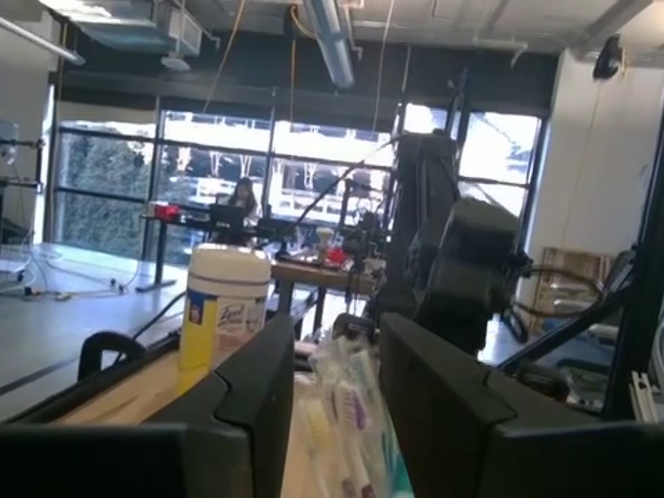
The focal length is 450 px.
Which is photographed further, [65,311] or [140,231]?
[140,231]

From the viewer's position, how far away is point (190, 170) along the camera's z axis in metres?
4.84

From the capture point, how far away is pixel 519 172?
4.69 meters

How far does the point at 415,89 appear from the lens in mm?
4700

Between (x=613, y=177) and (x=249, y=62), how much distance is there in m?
3.79

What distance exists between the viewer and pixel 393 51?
4.67 meters

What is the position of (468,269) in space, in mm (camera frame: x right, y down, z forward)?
(116, 17, 395)

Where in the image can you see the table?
(295, 464)

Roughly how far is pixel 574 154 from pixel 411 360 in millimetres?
5002

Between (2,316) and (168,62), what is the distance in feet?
10.16

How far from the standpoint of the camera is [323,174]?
468.1cm

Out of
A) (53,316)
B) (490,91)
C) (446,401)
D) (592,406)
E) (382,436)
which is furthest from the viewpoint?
(490,91)

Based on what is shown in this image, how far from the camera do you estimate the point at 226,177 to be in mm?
4811

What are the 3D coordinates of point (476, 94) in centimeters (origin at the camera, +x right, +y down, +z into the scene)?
(144.8, -155.5, 463.6)

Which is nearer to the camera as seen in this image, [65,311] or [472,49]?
[65,311]

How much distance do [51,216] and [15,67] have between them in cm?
162.5

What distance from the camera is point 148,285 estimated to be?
14.702ft

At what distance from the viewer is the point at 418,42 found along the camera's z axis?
4.66 meters
